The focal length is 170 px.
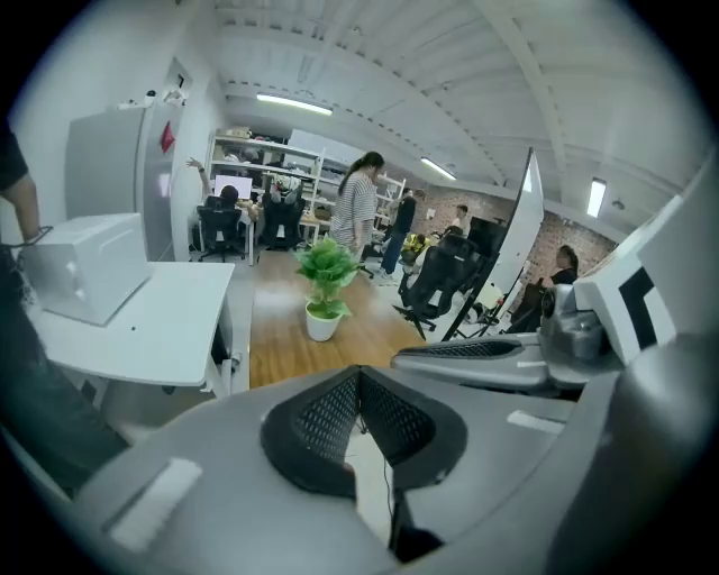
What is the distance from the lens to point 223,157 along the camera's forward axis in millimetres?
1960

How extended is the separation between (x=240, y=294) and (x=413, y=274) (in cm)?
194.3

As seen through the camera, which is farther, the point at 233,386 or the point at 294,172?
the point at 294,172

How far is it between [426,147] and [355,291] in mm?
4703

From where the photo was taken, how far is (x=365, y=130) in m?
3.148

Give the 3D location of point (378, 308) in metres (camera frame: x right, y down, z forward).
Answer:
(0.081, 0.100, 0.753)

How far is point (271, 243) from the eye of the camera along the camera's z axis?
2.091 m

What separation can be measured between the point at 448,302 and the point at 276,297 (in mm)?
1647

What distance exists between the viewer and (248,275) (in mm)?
2076

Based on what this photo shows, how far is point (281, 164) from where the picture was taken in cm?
262.3

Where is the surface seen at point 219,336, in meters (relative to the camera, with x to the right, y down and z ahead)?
(-0.889, 0.319, 0.870)

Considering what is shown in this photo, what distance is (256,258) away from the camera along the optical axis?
2.506 meters

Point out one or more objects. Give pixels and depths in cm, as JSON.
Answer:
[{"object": "plant", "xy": [325, 289], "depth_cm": 44.1}]

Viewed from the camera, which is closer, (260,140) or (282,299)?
(282,299)

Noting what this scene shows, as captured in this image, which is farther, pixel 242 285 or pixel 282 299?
pixel 242 285

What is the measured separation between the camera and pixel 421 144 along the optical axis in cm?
335.6

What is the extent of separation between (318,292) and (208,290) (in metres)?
0.451

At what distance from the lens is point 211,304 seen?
454 millimetres
